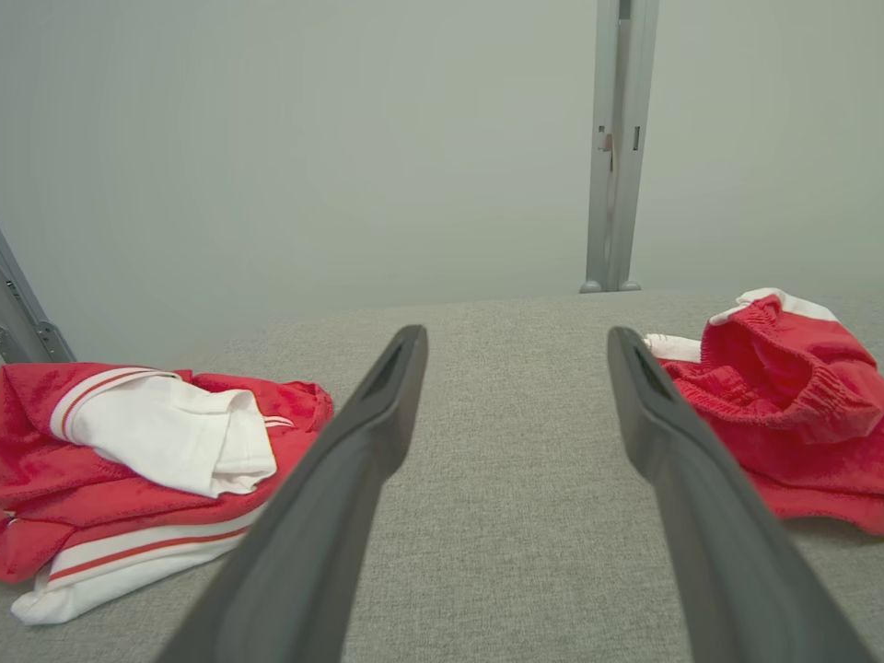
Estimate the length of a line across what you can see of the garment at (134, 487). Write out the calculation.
True size ≈ 12.6 cm
Edges: (126, 592), (145, 368)
Size in the image = √((145 - 126)² + (592 - 368)²) = 225 px
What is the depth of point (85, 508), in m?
0.225
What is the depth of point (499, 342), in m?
0.399
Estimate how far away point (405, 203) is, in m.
0.720
